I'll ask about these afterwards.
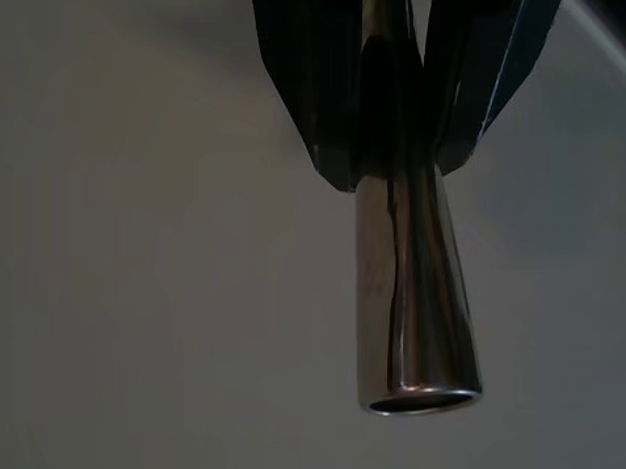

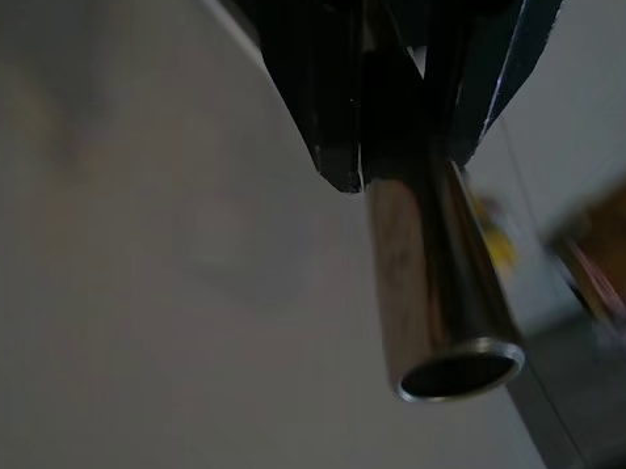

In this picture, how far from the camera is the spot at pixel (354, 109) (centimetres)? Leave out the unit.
7.4

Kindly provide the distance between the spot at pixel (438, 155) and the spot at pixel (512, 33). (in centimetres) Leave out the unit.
1.9

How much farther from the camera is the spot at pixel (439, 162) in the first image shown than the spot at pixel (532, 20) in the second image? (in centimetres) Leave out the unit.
2.1

